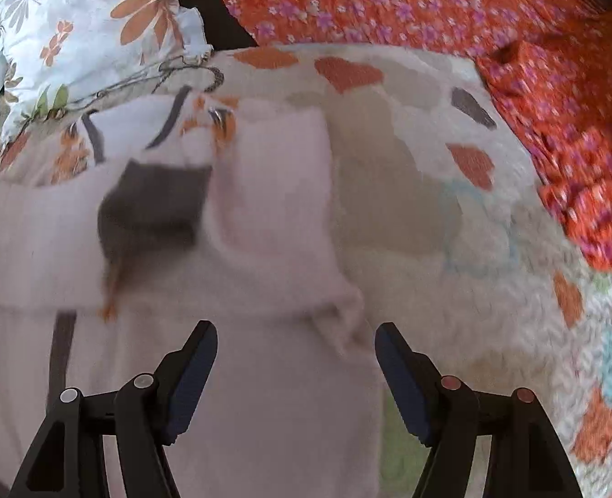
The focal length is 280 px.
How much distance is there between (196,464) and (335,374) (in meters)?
0.101

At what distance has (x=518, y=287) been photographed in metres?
0.187

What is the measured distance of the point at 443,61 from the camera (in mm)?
353

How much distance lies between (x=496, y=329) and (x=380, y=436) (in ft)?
0.390

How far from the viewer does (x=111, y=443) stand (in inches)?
4.41

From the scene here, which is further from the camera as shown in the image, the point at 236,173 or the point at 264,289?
the point at 236,173

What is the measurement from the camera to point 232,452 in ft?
0.406

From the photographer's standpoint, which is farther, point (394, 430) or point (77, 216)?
point (77, 216)

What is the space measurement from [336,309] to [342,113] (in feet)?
0.659

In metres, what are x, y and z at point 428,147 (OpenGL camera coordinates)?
(0.123, 0.101, -0.248)

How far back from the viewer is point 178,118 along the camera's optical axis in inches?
8.40

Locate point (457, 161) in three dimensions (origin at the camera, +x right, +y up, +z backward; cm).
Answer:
(15.4, 8.9, -24.4)

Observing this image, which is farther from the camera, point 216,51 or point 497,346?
point 216,51

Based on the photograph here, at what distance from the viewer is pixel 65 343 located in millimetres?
137

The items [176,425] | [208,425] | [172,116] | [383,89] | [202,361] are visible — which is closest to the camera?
[176,425]

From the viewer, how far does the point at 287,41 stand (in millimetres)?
376

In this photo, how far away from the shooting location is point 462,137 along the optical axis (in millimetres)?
260

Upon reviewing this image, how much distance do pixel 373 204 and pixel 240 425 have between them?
0.182m

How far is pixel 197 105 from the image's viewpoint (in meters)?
0.207

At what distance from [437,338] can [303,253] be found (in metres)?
0.109

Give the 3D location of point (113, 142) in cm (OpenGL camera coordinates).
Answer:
(-20.5, 11.5, -23.1)

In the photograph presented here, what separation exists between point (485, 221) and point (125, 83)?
1.577 ft

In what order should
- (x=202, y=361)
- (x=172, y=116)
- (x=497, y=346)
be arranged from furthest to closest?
(x=172, y=116) → (x=497, y=346) → (x=202, y=361)
